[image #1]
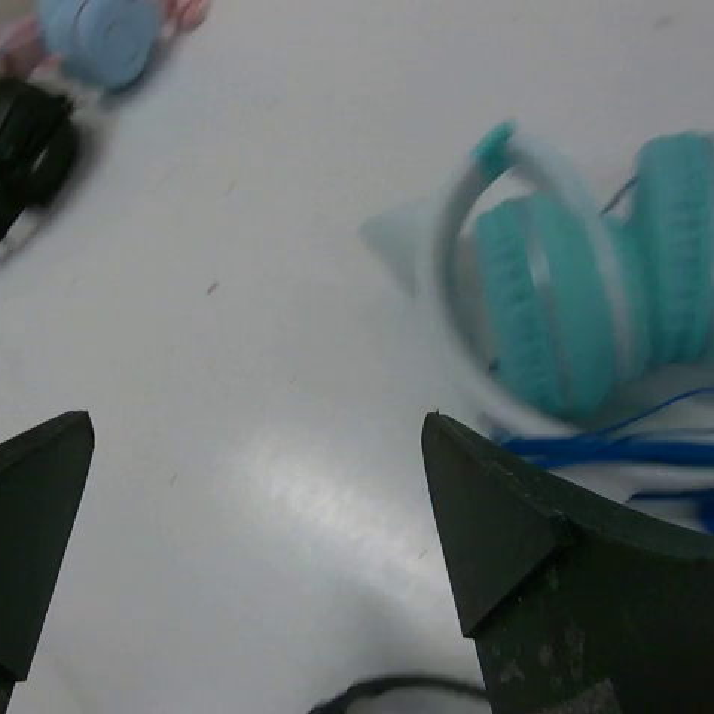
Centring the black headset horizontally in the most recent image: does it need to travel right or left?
right
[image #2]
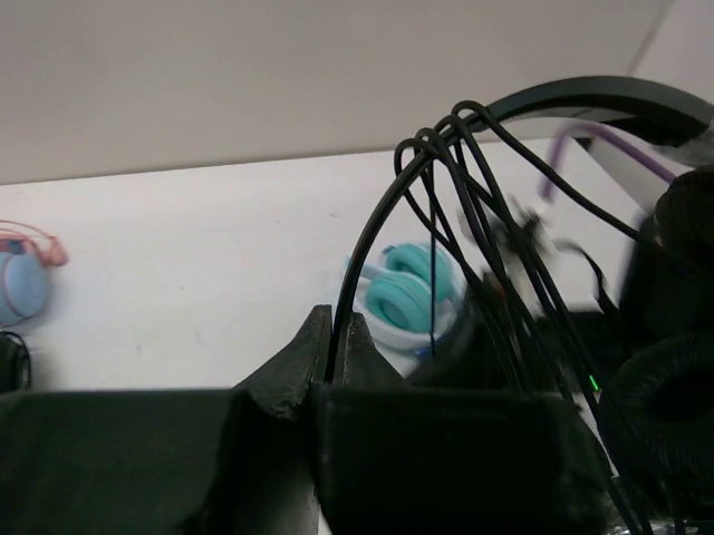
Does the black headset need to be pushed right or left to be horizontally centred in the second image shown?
left
